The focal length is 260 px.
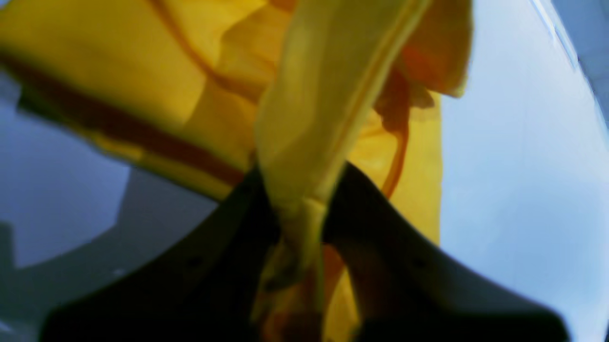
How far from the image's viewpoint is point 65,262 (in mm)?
100

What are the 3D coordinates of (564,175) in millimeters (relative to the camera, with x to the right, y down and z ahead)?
(479, 9, 475)

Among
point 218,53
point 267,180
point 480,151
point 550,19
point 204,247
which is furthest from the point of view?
point 550,19

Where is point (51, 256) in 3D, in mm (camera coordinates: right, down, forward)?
(-96, 32, 97)

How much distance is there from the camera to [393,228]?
0.069m

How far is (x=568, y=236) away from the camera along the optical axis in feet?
1.537

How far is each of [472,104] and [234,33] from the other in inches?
10.79

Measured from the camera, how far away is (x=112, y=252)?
0.353 ft

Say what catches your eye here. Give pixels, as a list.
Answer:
- T-shirt [329, 95]

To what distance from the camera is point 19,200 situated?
0.308 feet

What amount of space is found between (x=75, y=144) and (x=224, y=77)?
0.220 ft

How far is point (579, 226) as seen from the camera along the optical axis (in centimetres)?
50.9

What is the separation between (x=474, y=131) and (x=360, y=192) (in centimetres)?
27.3

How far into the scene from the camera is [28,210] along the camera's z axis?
0.095 metres

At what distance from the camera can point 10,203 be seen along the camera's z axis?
9.2 cm

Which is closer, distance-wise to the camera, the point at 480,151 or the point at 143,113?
the point at 143,113

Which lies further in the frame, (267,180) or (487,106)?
(487,106)

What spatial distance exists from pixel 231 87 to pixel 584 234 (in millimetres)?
747
